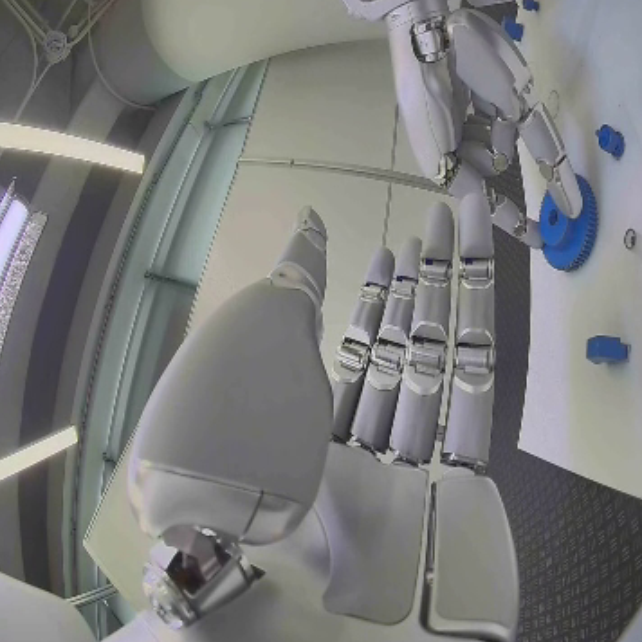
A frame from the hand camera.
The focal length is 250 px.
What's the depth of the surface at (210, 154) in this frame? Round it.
197 cm.
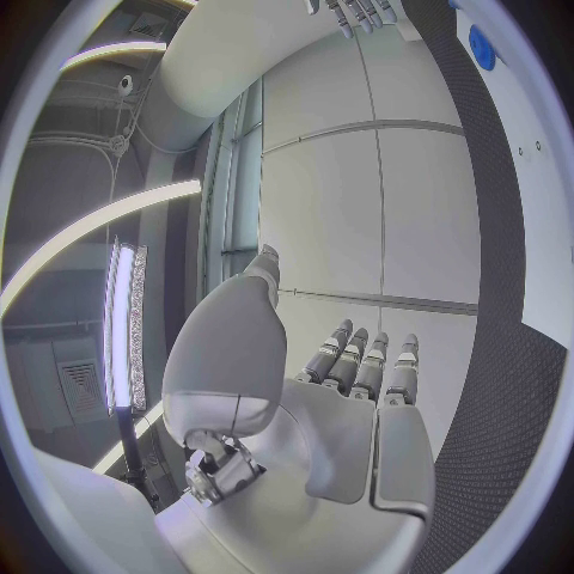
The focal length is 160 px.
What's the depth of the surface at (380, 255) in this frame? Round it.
84 cm.
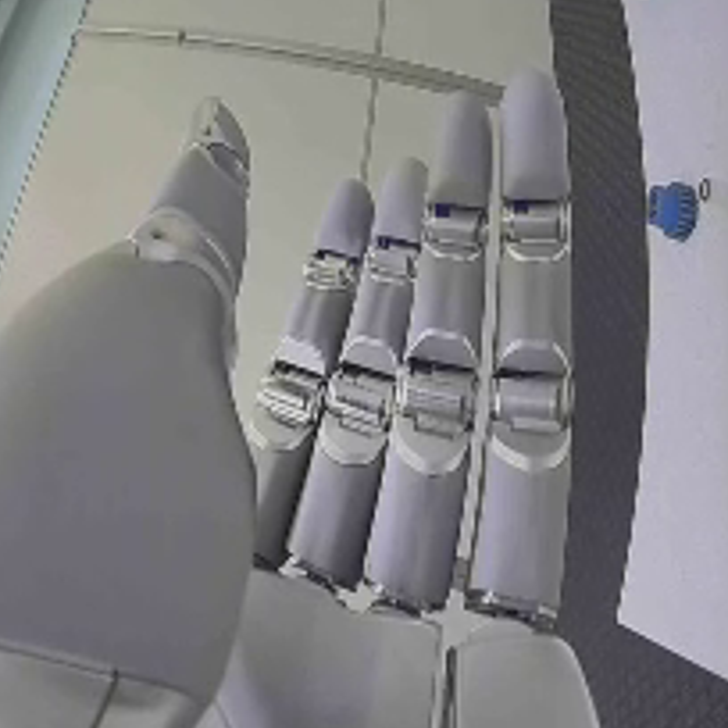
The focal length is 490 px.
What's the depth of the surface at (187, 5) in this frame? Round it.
114 cm.
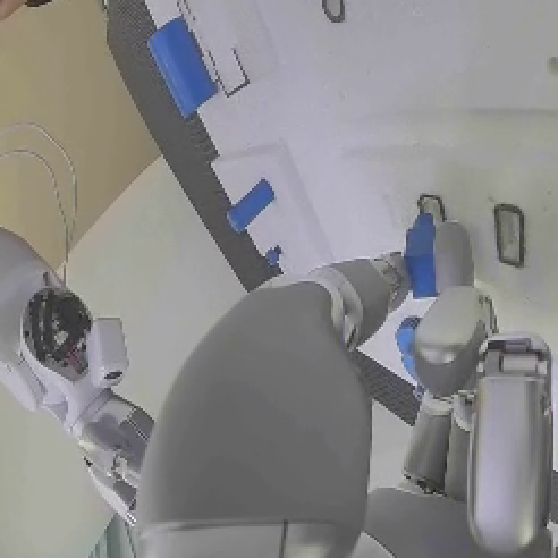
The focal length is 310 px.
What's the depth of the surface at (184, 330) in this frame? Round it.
170 cm.
